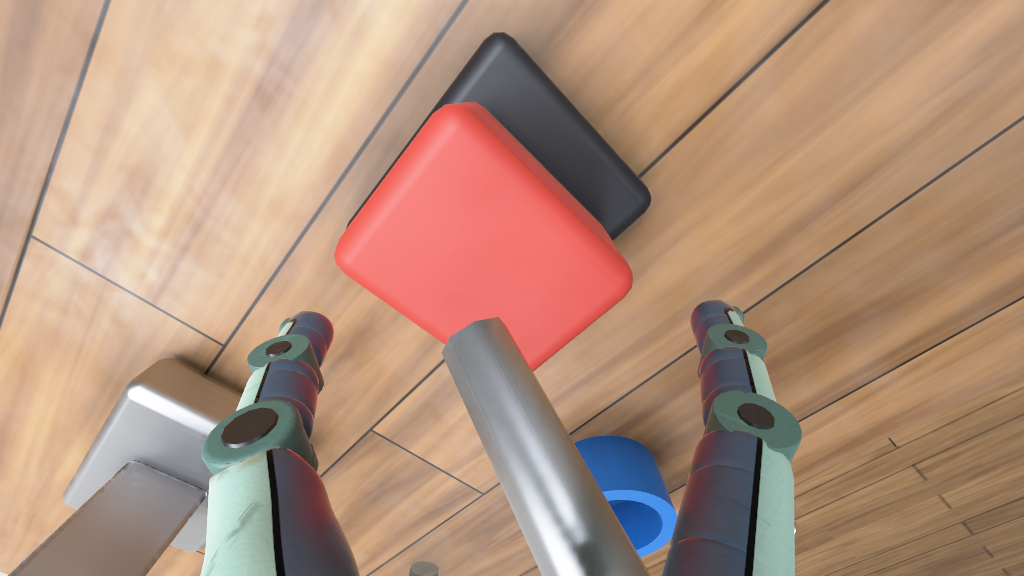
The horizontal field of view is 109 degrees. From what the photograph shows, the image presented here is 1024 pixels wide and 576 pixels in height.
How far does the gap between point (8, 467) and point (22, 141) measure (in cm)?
34.3

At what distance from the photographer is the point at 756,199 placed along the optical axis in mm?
225

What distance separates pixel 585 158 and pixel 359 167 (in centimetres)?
13.2

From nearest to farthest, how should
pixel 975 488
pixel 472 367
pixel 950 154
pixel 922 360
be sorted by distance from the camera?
pixel 472 367
pixel 950 154
pixel 922 360
pixel 975 488

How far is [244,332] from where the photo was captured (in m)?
0.27

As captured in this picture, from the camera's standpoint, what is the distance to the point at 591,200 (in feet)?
0.64

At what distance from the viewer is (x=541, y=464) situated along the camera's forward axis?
7.8cm

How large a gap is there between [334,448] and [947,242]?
483 mm

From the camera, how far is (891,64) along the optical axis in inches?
7.58

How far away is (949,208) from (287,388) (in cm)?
35.6

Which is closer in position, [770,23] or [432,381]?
[770,23]

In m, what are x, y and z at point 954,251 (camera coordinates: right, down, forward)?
(0.289, -0.024, 0.240)

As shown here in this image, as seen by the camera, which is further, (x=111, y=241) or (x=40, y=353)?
(x=40, y=353)

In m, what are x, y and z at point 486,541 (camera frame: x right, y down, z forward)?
(-0.028, 0.274, 0.397)

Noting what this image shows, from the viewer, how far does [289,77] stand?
197 millimetres

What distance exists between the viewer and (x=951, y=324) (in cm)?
26.6

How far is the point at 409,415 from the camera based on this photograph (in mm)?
311

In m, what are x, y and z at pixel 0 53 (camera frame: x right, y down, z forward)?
(-0.268, -0.123, 0.193)

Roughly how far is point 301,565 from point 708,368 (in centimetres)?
6.8

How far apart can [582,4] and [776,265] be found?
200 millimetres

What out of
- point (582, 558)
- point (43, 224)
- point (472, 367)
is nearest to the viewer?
point (582, 558)

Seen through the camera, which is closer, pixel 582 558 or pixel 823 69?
pixel 582 558

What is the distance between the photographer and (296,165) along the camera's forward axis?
8.57 inches
